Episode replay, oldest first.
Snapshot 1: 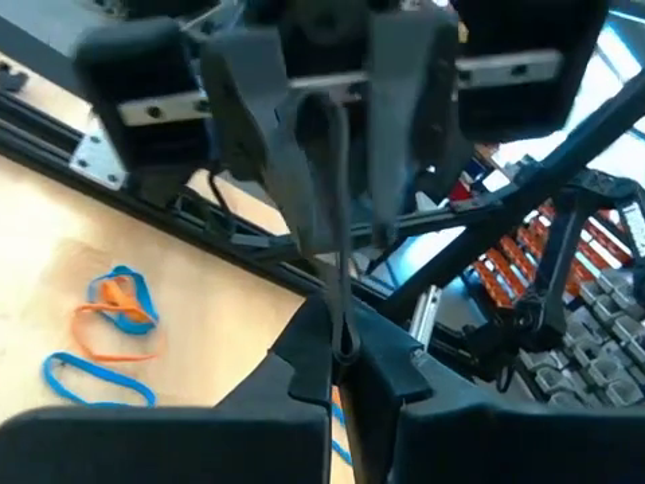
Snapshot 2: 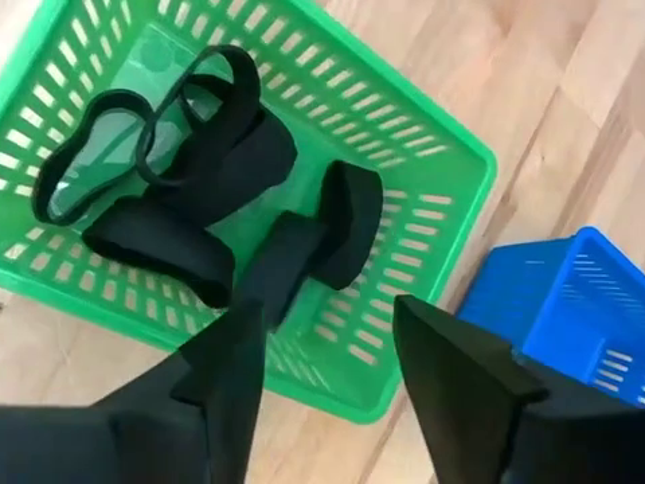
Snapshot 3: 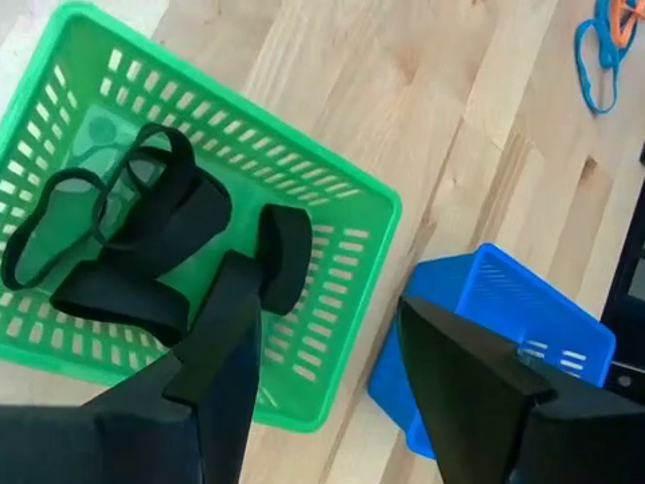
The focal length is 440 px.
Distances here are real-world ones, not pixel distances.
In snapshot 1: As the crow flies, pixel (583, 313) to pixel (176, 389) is 363cm.
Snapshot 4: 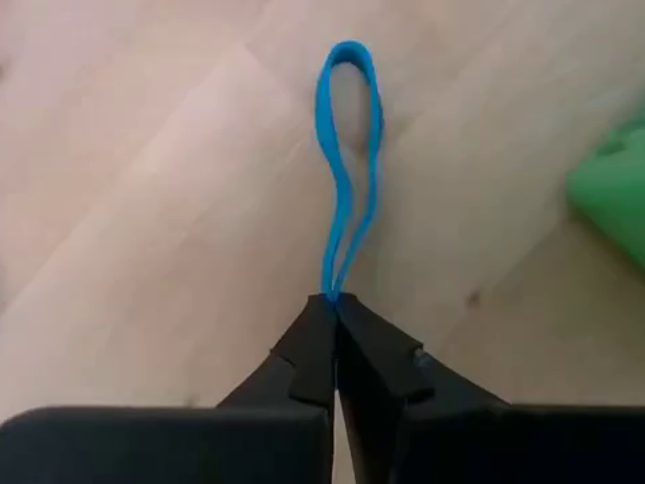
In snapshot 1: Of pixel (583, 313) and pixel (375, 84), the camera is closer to pixel (375, 84).
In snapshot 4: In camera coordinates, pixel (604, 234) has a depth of 12cm.
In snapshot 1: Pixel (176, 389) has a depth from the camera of 33cm.
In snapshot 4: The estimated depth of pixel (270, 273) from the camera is 12cm.
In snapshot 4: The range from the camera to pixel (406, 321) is 12cm.
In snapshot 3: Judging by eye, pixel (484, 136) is 31cm from the camera.
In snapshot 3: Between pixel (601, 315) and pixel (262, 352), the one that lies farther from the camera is pixel (601, 315).
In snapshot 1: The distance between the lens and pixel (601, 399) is 288cm.
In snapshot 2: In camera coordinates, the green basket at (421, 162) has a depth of 19cm.
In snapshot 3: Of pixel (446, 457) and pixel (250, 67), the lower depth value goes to pixel (446, 457).
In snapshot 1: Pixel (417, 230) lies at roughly 53cm from the camera.
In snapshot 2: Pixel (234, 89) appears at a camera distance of 15cm.
